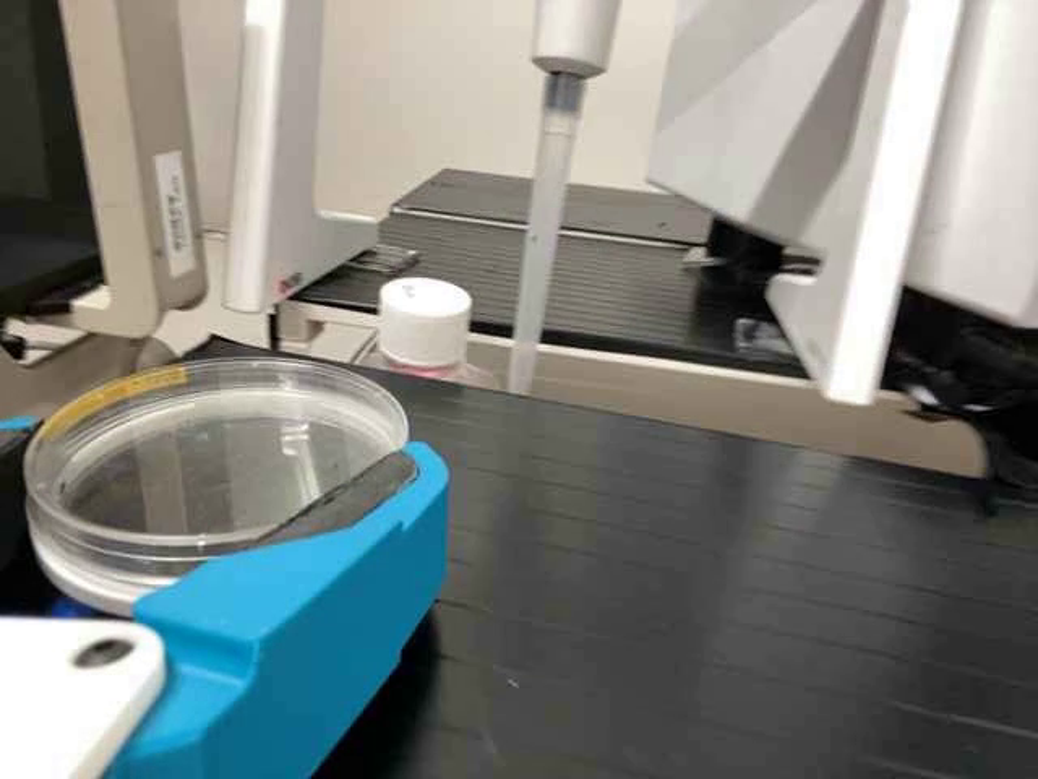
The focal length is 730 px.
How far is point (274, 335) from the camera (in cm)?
38.5
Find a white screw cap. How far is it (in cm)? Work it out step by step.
Location: (424, 322)
Opposite edges: (379, 321), (470, 324)
Apparent span = √((470 - 379)² + (324 - 321)²) = 91 px
Actual span ≈ 3.8 cm
Depth = focal length · actual span / apparent span = 730 · 3.8 / 91 = 30.5 cm
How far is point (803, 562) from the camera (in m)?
0.219
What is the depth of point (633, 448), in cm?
27.2
